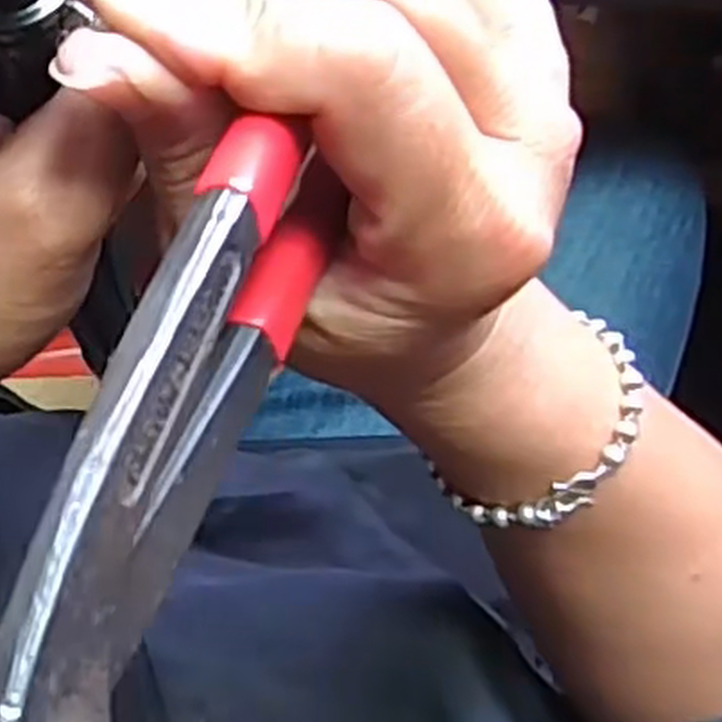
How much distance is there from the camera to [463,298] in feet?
0.521

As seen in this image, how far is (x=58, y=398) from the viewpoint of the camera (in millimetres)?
450

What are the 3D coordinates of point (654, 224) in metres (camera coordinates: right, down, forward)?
(0.135, -0.066, 0.497)

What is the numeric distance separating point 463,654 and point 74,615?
226 millimetres

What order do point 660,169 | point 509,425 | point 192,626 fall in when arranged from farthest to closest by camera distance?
point 660,169
point 192,626
point 509,425

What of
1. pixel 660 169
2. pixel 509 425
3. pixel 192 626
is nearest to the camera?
pixel 509 425

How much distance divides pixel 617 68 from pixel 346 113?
1.020m

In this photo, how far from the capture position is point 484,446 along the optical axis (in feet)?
0.766

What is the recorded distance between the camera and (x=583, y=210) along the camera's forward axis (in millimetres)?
492

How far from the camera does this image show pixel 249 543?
15.34 inches

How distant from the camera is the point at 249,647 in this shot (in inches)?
12.50

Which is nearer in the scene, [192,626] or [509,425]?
[509,425]

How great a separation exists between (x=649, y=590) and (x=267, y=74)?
0.180 metres

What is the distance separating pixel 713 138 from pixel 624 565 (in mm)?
932

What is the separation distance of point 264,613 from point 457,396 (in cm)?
14.7

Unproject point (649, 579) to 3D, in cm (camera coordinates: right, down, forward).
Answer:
(6.6, 4.9, 26.7)

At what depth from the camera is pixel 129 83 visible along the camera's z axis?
136mm

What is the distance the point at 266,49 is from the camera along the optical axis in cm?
13.4

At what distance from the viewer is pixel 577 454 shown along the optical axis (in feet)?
0.804

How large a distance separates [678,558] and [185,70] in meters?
0.184

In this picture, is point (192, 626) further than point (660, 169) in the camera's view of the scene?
No

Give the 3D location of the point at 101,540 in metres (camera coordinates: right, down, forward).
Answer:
(-0.026, 0.017, 0.102)
